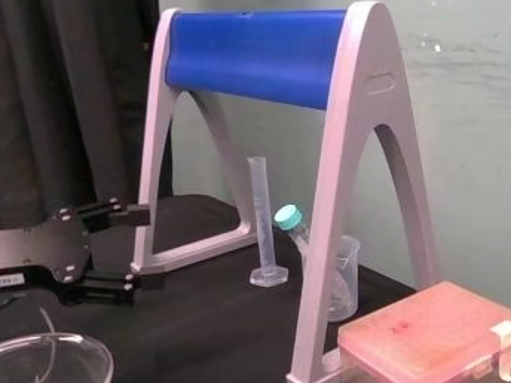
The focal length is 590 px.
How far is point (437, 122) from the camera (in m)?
0.839
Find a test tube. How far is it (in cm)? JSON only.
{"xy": [265, 276], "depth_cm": 62.2}
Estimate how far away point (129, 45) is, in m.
0.941
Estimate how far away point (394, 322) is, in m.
0.430
